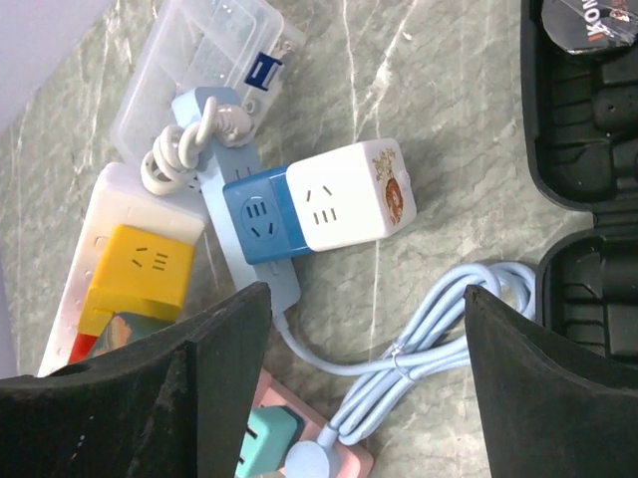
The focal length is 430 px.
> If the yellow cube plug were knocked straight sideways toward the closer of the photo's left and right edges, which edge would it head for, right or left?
left
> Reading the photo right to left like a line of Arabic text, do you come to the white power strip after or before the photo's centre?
after
